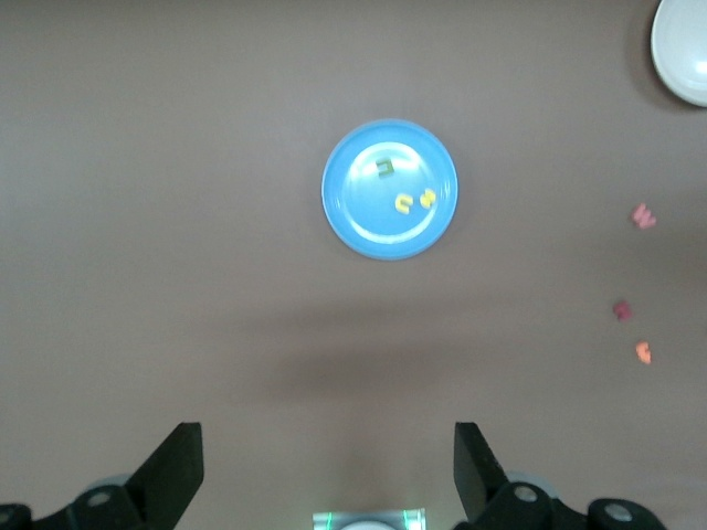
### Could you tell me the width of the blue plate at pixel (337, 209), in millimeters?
Around 198 mm

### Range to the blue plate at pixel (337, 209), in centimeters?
Around 63.4 cm

